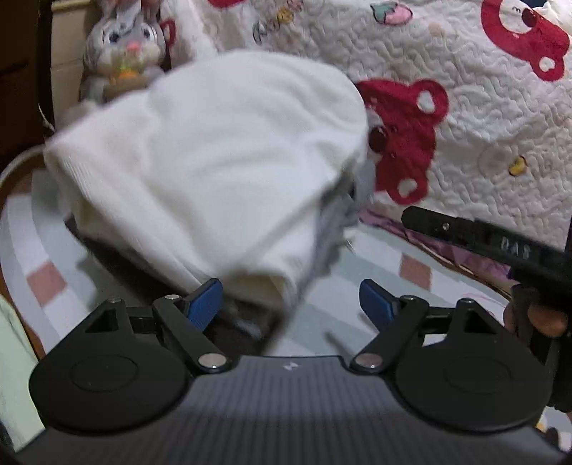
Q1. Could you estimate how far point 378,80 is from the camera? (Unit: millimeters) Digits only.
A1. 400

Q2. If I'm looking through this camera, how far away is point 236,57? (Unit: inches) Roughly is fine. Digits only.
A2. 9

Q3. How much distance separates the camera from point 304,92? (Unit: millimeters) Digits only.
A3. 248

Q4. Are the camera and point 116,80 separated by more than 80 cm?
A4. Nope.

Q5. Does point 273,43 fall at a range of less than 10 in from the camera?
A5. Nope.

